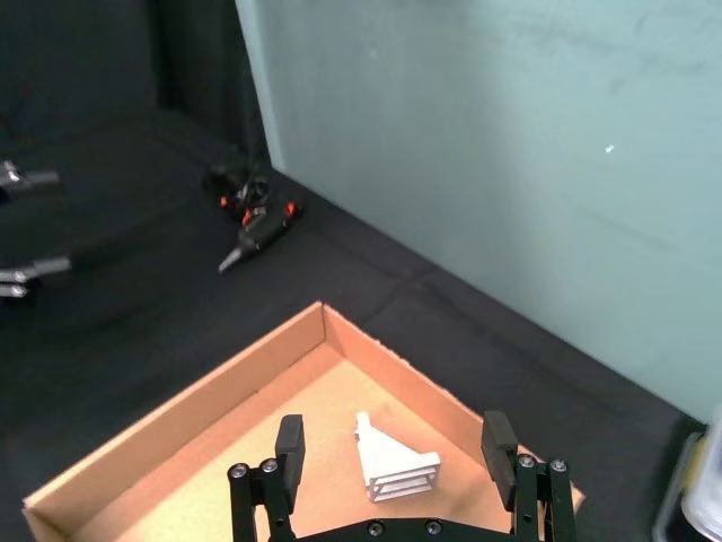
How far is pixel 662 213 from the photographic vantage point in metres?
0.51

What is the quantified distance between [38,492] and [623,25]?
616 mm

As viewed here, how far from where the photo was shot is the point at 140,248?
442 mm

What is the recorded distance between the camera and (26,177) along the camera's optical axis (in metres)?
0.31

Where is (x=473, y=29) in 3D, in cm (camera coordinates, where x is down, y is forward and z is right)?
(-31.9, 58.2, 14.9)

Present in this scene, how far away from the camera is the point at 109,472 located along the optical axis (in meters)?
0.25

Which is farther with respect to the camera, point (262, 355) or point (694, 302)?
point (694, 302)

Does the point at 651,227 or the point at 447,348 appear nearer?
the point at 447,348

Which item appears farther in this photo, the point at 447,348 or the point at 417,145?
the point at 417,145

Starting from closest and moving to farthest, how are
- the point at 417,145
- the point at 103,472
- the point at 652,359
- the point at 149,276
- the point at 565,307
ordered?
the point at 103,472, the point at 149,276, the point at 652,359, the point at 565,307, the point at 417,145

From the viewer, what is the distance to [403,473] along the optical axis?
0.24m

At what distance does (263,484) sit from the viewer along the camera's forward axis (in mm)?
130

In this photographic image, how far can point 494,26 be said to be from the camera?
0.56 meters

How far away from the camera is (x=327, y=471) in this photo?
0.897ft

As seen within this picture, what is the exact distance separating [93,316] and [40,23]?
0.55 metres

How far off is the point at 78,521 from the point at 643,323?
25.25 inches

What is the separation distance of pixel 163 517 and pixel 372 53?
0.71 m

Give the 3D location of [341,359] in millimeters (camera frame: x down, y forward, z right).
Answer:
(67, 339, -14)

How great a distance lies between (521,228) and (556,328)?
175 mm

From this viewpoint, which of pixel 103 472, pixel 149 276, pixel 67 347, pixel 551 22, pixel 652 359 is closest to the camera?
pixel 103 472

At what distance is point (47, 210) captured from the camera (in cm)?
49.3

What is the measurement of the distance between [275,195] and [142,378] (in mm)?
233

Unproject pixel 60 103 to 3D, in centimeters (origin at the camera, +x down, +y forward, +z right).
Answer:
(-27.1, 70.7, -48.2)
